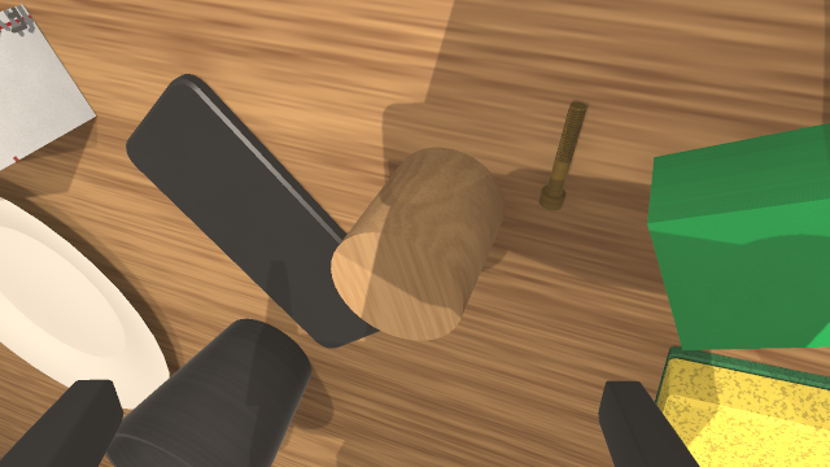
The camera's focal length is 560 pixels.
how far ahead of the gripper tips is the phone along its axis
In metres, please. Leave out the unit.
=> 0.163
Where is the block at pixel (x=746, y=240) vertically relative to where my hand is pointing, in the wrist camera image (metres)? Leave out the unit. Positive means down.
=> -0.007
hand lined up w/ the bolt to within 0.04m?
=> No
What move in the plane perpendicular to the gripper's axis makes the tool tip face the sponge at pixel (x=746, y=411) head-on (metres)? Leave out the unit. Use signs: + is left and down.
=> (-0.137, 0.077)
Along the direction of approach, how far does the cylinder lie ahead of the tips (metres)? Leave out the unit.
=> 0.070
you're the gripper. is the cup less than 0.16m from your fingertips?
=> No
